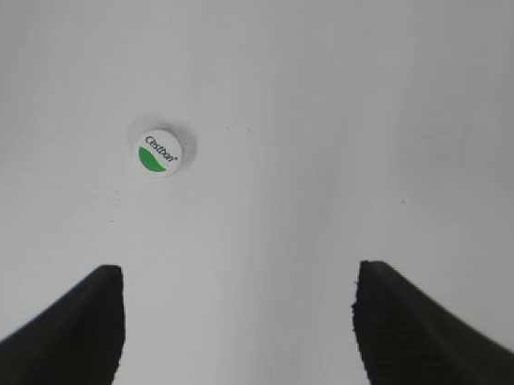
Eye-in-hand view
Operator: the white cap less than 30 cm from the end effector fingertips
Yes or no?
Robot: Yes
